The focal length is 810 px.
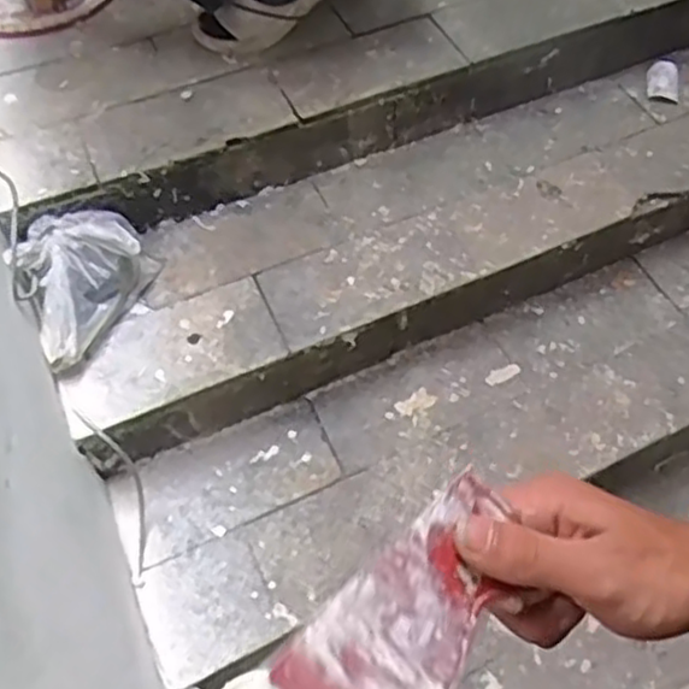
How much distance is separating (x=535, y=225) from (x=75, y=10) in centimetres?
85.5

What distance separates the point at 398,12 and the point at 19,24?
2.064 ft

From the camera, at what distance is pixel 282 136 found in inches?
48.21

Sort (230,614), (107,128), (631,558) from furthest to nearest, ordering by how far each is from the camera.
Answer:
(107,128)
(230,614)
(631,558)

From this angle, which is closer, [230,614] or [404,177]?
[230,614]

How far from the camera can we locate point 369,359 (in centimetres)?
126.3

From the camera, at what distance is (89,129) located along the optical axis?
47.93 inches

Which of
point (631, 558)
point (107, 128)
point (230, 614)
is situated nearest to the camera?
point (631, 558)

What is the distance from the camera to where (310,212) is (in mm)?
1272

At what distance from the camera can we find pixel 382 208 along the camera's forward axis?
49.74 inches

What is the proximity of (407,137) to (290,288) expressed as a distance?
354 millimetres

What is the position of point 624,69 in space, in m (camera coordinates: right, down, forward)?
(0.511, -0.501, 1.378)

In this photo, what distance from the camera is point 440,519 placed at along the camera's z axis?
0.343 meters

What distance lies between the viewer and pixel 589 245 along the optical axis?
4.116 feet

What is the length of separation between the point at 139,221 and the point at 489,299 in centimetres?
55.5

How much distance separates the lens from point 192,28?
1.315 metres

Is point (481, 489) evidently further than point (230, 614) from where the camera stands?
No

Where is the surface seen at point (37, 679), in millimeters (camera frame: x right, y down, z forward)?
(-207, 227, 626)

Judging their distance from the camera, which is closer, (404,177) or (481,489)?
(481,489)

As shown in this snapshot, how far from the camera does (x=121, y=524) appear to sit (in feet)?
3.807

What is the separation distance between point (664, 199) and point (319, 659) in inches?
44.13

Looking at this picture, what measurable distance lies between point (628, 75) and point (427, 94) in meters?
0.408

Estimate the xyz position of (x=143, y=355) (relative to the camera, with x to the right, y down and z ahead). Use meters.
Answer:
(-0.266, 0.010, 1.145)
